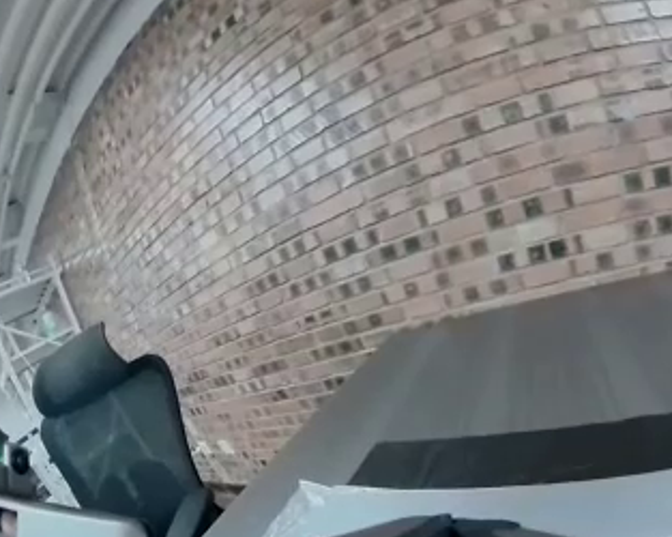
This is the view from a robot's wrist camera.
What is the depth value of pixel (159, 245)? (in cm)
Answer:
About 149.6 cm.
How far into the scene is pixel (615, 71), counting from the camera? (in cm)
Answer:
About 54.8 cm.
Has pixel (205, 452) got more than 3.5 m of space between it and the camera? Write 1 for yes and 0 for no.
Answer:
0
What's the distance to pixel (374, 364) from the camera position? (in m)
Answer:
About 0.758 m.
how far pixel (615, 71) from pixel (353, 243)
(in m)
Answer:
About 0.818 m.
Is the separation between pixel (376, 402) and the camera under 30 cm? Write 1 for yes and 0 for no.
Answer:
0
